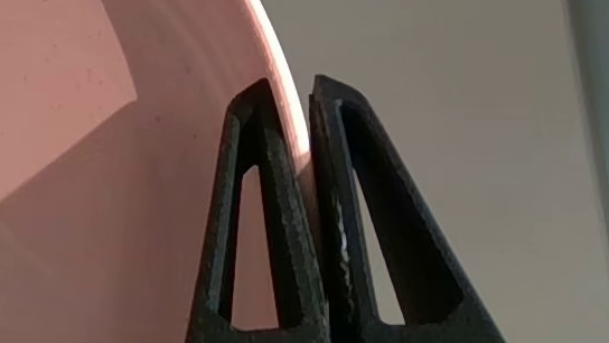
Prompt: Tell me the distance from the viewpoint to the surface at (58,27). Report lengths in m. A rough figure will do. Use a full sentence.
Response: The camera is separated from the surface at (58,27) by 0.19 metres.

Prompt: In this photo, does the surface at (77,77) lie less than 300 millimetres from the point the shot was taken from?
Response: Yes

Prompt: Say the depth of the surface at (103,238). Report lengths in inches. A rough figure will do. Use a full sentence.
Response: The camera sees the surface at (103,238) at a depth of 7 inches.

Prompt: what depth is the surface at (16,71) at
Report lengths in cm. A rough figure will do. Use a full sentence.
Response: The distance between the lens and the surface at (16,71) is 19 centimetres.

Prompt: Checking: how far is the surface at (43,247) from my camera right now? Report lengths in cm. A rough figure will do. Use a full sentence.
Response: The camera is separated from the surface at (43,247) by 20 centimetres.

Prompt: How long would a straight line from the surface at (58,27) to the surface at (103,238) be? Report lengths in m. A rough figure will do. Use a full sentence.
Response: As the crow flies, the surface at (58,27) to the surface at (103,238) is 0.06 metres.

